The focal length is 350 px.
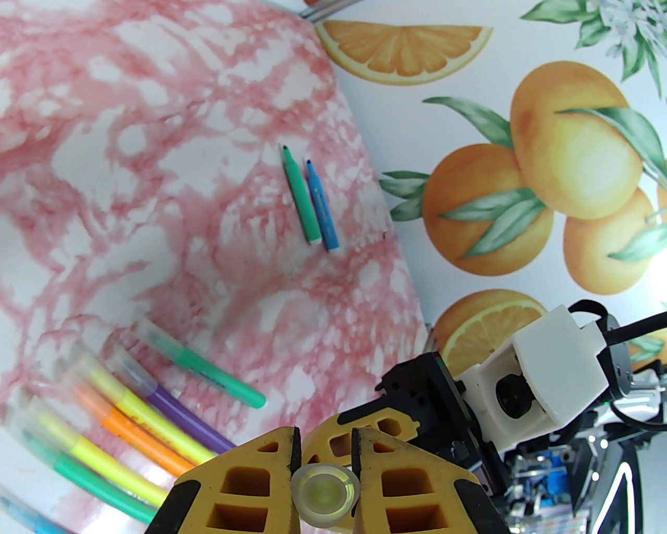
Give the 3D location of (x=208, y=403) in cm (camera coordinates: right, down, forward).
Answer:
(-9.0, 10.3, 24.7)

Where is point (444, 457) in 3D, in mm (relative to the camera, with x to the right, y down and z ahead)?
(56, 89, 142)

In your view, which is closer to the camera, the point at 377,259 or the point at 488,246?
the point at 377,259

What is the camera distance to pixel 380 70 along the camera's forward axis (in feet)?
1.955

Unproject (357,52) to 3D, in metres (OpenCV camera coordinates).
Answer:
(0.065, -0.427, 0.596)

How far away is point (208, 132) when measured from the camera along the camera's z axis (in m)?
0.302

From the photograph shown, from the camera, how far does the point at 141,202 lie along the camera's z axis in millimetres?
232

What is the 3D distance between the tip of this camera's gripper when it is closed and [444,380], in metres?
0.101

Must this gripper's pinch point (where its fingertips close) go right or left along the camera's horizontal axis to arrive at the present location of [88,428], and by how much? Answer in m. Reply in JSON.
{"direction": "left", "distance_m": 0.141}

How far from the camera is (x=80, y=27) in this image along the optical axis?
0.582ft

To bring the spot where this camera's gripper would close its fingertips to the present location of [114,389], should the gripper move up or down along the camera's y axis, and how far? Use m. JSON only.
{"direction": "down", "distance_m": 0.028}

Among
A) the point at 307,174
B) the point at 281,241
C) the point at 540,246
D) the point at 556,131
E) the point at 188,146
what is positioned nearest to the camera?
the point at 188,146

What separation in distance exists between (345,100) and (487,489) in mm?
638

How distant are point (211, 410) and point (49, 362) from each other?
0.135m

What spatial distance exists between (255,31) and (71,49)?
0.293 m

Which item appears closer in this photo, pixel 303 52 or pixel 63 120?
pixel 63 120

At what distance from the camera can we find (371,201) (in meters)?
0.600

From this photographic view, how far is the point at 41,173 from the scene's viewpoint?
161mm

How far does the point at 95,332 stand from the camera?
184 mm

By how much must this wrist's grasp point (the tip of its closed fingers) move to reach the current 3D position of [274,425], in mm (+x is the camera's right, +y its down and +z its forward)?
(-41, 99, 211)

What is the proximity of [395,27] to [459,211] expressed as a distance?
386mm

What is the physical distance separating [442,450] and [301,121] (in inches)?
16.96

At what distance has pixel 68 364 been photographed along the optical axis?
162 millimetres

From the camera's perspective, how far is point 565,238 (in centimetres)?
56.6

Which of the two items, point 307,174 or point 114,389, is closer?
point 114,389

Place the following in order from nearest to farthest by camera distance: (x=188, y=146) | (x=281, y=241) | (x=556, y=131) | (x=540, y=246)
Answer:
(x=188, y=146)
(x=281, y=241)
(x=556, y=131)
(x=540, y=246)

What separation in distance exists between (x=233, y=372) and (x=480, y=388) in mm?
207
